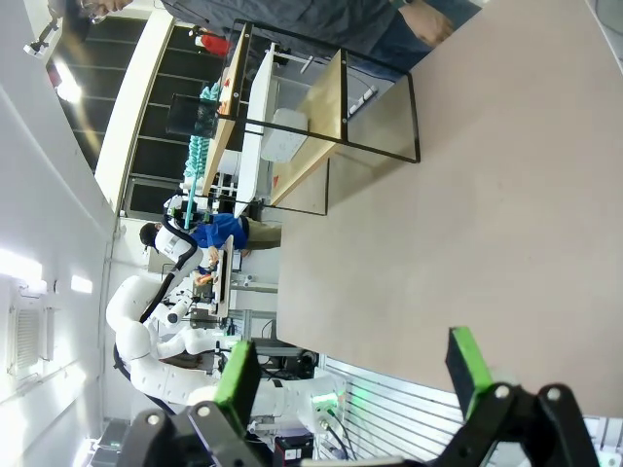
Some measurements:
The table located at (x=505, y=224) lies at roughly 15.4 in from the camera.
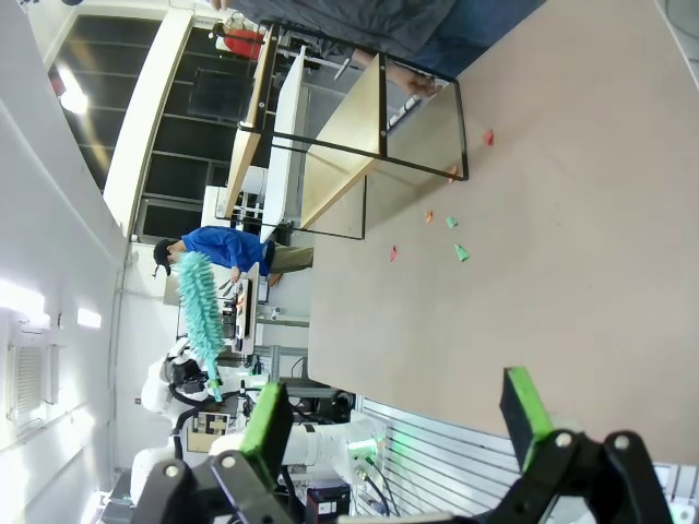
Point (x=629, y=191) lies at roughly 12.3 in from the camera.
